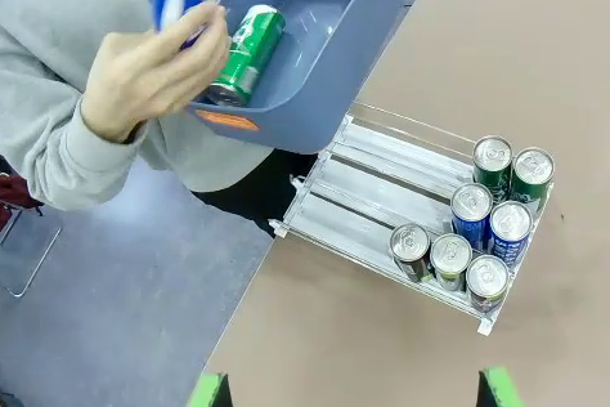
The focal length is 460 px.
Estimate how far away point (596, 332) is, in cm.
59.3
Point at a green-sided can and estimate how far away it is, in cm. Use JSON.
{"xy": [532, 177], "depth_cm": 54.4}
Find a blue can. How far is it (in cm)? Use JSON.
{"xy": [472, 200], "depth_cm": 55.4}
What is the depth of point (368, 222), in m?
0.725
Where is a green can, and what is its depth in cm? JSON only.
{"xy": [492, 151], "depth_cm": 56.9}
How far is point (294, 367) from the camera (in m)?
0.684
